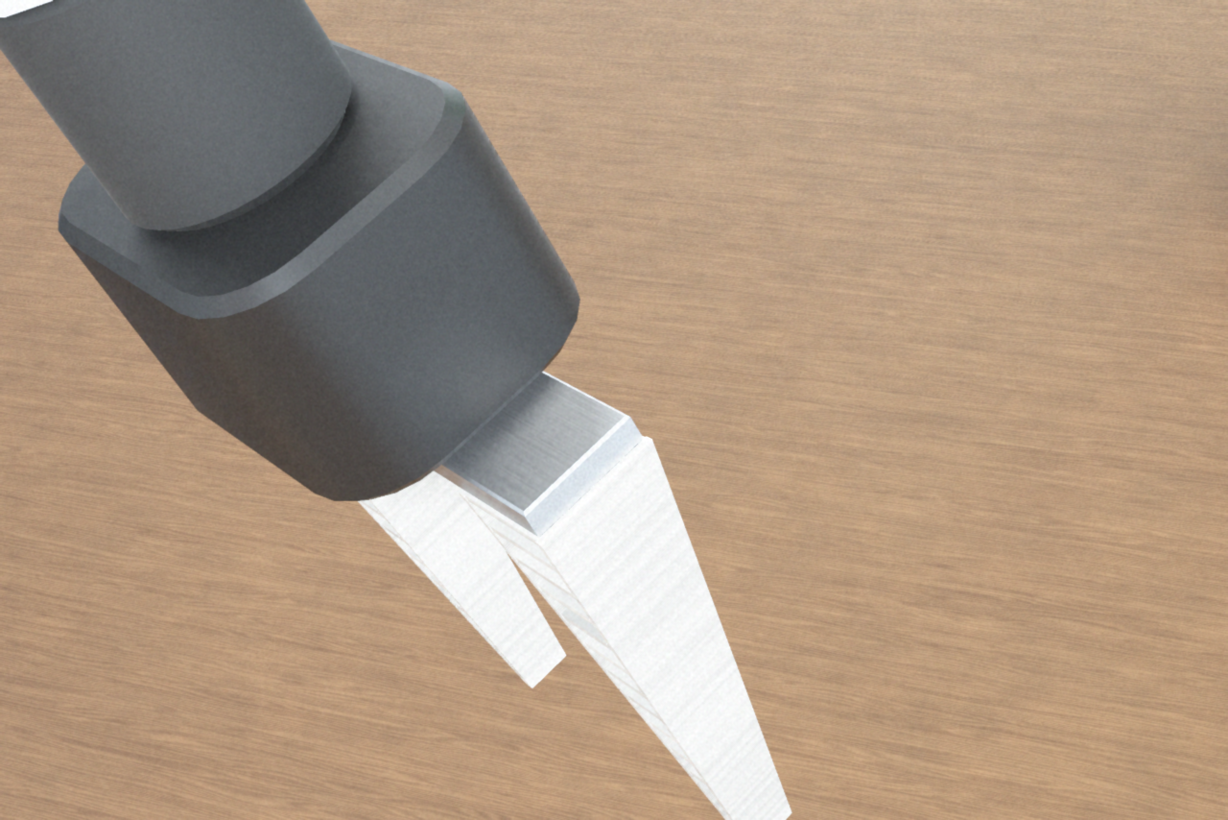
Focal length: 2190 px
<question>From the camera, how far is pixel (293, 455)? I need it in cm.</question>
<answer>35.8 cm</answer>
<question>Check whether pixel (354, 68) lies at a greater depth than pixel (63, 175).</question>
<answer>No</answer>
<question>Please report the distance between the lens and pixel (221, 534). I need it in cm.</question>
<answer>240.8 cm</answer>
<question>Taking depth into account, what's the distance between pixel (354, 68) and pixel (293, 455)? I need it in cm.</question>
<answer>6.7 cm</answer>
